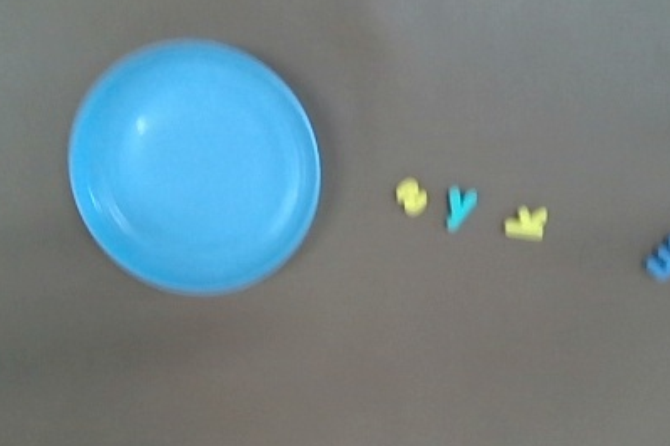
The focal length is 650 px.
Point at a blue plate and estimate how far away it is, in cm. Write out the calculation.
Location: (192, 156)
Edges: (194, 41), (194, 294)
Apparent span = 294 - 41 = 253 px
Physical span ≈ 20.4 cm
Distance from the camera = focal length · physical span / apparent span = 650 · 20.4 / 253 = 52.4 cm
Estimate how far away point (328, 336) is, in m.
0.582
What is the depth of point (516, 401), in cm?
60.4
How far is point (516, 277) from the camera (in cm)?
57.2
